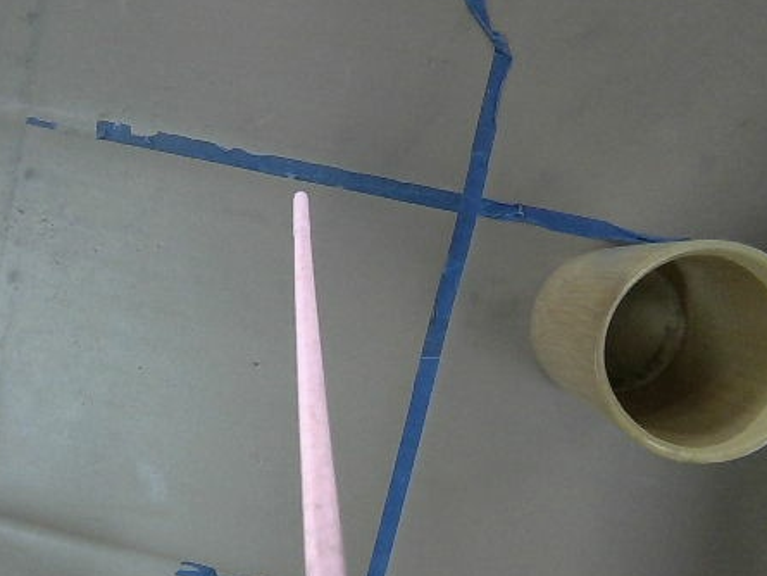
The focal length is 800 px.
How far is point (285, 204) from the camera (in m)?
0.44
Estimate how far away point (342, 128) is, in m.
0.43
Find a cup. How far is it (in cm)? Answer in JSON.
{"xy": [683, 337], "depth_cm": 40.2}
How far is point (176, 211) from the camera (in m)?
0.45
